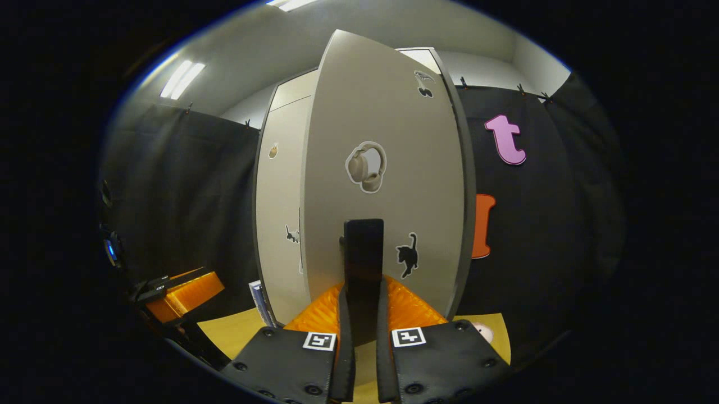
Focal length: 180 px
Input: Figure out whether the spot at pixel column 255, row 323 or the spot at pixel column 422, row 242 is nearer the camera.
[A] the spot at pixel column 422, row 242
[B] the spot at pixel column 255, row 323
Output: [A]
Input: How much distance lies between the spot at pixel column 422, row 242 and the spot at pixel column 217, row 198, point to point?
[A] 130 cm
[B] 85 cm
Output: [B]
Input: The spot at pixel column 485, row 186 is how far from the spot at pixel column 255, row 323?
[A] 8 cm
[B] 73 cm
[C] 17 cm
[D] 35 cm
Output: [B]
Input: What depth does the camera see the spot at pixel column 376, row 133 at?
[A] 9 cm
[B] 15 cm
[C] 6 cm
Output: [B]
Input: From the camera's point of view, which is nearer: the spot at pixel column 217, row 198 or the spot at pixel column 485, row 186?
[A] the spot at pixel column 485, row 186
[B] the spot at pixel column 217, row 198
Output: [A]
